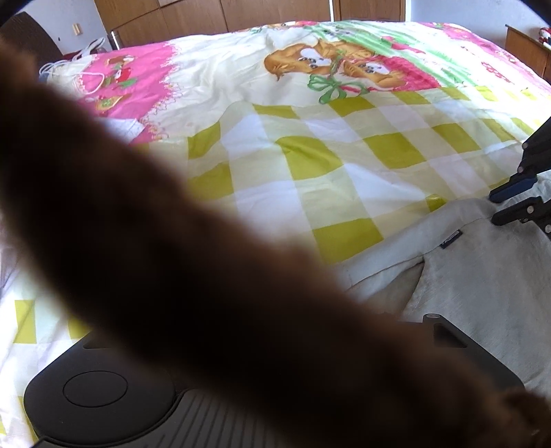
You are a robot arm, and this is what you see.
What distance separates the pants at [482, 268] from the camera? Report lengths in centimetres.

16 centimetres.

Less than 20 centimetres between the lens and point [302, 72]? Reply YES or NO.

NO.

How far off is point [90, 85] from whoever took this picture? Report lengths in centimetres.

52 centimetres.

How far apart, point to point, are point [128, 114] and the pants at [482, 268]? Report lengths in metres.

0.53 metres.

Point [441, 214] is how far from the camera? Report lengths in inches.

7 inches.

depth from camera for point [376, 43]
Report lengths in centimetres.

48 centimetres.

